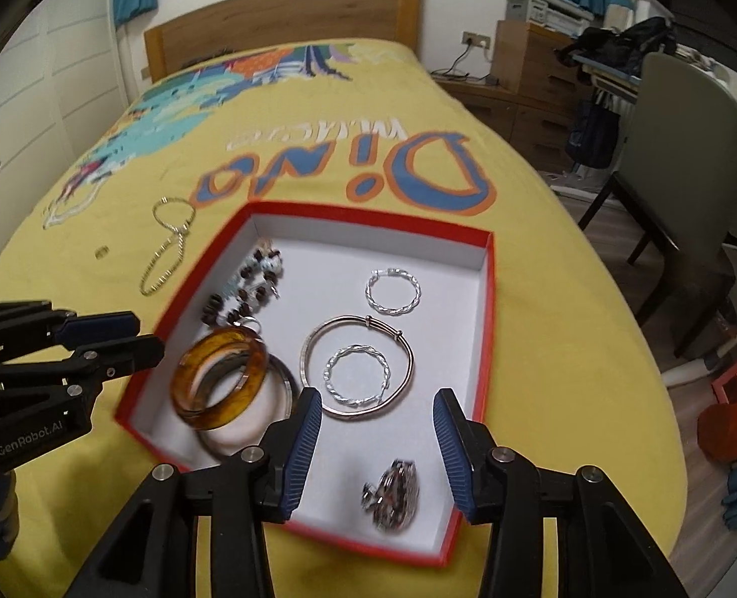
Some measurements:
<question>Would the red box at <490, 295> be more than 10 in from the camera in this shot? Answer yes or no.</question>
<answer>no</answer>
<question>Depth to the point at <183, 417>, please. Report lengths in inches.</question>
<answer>6 in</answer>
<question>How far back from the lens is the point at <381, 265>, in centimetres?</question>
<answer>24 cm</answer>
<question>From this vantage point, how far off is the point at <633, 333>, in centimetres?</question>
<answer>21 cm</answer>
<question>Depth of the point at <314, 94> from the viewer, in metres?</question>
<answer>0.63 m</answer>
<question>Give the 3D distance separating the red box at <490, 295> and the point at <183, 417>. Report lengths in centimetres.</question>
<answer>20 cm</answer>
